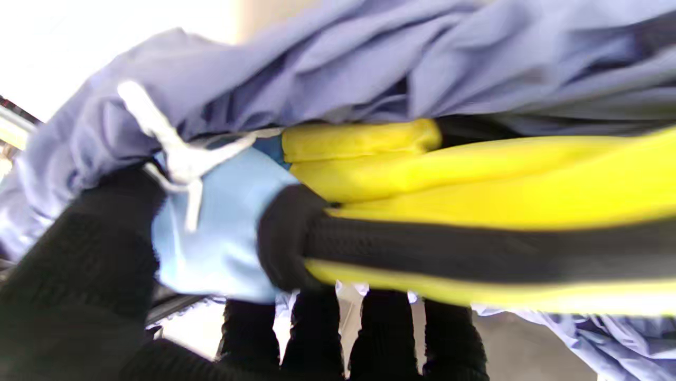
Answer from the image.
How much distance separates the camera from point (517, 354)?
Close to 393 millimetres.
Which is the closer of the two, point (229, 26) or point (525, 359)?
Point (229, 26) is closer.
Verify: point (570, 365) has smaller depth from the camera than point (252, 21).
nope
depth from camera for point (245, 28)
About 182 millimetres.
